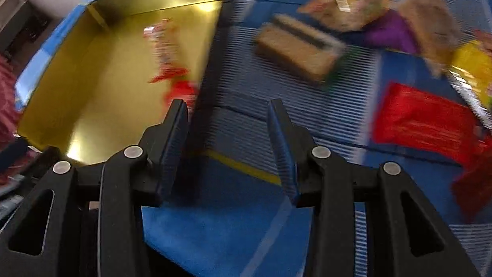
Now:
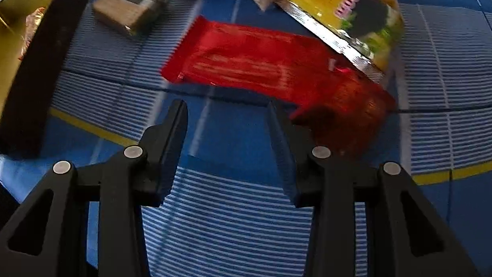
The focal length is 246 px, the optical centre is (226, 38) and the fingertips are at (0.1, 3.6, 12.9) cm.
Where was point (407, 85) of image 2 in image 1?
out of view
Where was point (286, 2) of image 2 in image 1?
[449, 71]
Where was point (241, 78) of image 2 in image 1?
[431, 142]
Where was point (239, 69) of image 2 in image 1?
[429, 134]
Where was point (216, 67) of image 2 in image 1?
[413, 131]
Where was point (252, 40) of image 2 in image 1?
[435, 108]
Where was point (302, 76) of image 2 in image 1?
[465, 142]
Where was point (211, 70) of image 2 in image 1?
[410, 134]
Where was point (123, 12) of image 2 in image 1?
[305, 55]
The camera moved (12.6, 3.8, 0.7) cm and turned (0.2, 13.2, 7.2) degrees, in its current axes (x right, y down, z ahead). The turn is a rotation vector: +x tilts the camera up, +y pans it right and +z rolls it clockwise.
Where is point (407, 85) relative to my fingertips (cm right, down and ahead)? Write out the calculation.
In image 1: out of view, so can't triangulate
Estimated depth ≈ 13.5 cm
Right of the camera ≈ 12.6 cm
Down from the camera ≈ 3.3 cm
Offset = (right, down, depth) - fingertips = (12.6, 3.3, 13.5) - (0.1, 3.6, 12.9) = (12.5, -0.3, 0.6) cm
Between the fingers? no
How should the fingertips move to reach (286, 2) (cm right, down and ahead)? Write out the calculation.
In image 1: (449, 71)
Lens distortion: too large to triangulate
Estimated depth ≈ 19.9 cm
Right of the camera = (x - centre x) × depth / focal length = (286 - 226) × 19.9 / 246 = 4.9 cm
Down from the camera = (y - centre y) × depth / focal length = (2 - 38) × 19.9 / 246 = -2.9 cm
Offset = (right, down, depth) - fingertips = (4.9, -2.9, 19.9) - (0.1, 3.6, 12.9) = (4.8, -6.5, 7.0) cm
Between the fingers? no
